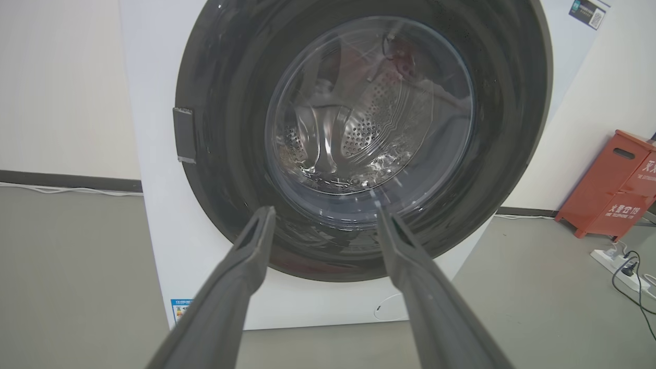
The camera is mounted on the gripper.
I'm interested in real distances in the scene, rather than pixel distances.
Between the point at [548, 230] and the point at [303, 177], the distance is 1150 mm.
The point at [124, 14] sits 215 mm from the camera.
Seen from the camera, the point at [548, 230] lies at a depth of 1014 mm.
